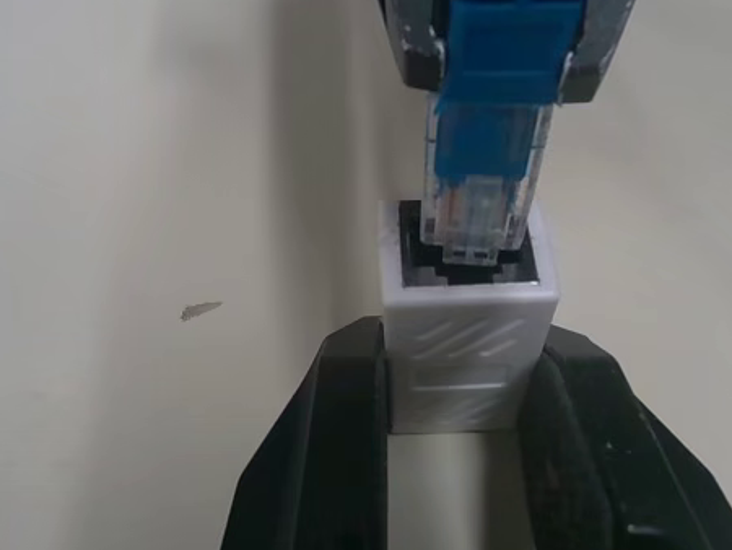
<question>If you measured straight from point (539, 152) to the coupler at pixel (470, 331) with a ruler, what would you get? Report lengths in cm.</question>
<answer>2.3 centimetres</answer>
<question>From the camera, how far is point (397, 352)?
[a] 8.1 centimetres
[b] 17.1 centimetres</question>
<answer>a</answer>
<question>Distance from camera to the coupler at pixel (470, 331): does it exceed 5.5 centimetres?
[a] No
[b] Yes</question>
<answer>b</answer>
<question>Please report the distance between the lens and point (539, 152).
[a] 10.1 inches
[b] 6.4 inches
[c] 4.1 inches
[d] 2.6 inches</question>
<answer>d</answer>
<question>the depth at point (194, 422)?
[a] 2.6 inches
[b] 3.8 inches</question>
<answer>b</answer>
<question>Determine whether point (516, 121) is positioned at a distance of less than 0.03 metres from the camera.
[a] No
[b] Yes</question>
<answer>a</answer>
